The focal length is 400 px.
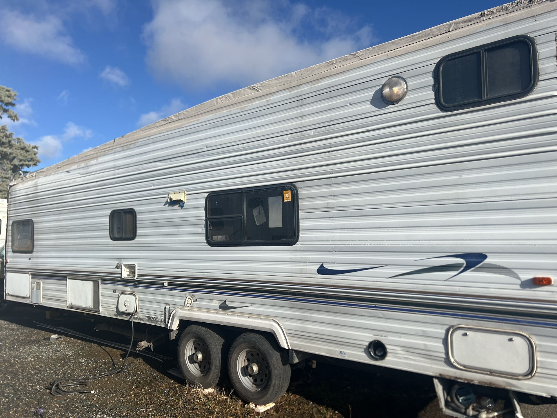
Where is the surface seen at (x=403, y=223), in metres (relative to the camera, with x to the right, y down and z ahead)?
(1.12, 0.13, 3.58)

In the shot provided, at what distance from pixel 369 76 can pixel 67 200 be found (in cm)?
594

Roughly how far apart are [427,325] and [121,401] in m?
3.91

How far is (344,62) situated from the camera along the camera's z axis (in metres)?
4.16

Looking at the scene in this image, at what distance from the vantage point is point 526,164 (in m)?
3.05

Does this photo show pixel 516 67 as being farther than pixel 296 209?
No

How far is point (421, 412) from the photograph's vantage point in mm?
4453

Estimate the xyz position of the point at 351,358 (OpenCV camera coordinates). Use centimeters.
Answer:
(70, 143, 383)

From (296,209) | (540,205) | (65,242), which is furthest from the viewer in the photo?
(65,242)

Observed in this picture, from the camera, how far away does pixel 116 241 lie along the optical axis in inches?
250

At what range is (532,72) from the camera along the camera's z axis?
309cm

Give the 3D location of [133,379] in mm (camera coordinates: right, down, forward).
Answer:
(-2087, 2446, 5750)

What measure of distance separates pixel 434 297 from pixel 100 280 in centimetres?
534

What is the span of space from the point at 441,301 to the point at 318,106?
2.28 meters

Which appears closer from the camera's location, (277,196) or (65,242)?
(277,196)

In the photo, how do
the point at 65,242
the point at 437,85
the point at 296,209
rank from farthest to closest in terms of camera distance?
1. the point at 65,242
2. the point at 296,209
3. the point at 437,85

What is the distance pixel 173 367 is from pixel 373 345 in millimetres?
3677

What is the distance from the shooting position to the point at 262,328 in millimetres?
4441

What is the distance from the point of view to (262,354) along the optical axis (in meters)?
4.53

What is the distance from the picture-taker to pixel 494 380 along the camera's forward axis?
121 inches

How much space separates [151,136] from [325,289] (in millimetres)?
3622

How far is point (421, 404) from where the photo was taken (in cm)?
461

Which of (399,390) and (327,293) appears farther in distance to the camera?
(399,390)
